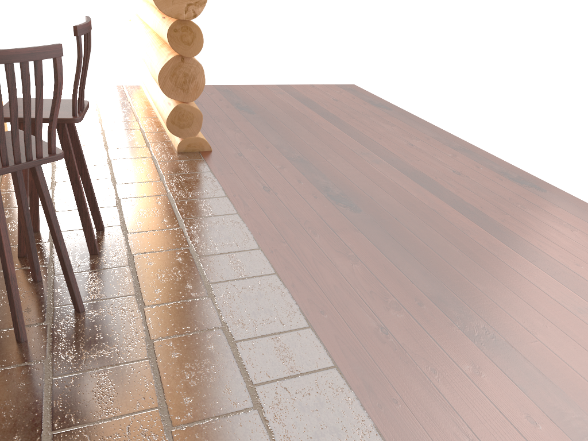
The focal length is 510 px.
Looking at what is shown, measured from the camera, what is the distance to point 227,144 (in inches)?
199

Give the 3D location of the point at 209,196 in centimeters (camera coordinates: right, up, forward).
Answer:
(-66, 19, 397)

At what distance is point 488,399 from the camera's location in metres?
2.31

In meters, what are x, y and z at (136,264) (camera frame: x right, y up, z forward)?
(-0.94, -0.26, 3.04)

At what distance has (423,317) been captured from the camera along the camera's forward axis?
2812 millimetres

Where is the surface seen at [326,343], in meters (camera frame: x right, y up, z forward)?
(0.16, -0.62, 2.56)

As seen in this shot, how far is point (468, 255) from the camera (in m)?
3.47

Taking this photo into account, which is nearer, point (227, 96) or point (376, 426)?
point (376, 426)

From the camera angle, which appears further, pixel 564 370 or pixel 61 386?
pixel 564 370

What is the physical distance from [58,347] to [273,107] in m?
4.62

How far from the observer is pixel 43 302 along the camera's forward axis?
2657mm

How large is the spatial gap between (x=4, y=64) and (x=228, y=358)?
153cm

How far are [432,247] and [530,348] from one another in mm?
1032

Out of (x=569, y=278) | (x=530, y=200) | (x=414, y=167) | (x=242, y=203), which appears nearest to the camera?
(x=569, y=278)

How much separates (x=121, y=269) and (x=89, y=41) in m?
1.27

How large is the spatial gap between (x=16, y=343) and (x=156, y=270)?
33.0 inches

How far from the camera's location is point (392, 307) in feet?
9.43

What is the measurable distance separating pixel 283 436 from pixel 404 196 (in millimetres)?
2659

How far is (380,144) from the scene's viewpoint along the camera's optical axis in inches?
215

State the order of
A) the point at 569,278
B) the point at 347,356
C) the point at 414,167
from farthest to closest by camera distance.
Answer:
the point at 414,167
the point at 569,278
the point at 347,356

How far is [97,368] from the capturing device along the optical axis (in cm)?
228

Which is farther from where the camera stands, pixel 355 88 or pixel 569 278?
pixel 355 88

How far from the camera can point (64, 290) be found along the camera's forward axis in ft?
9.06
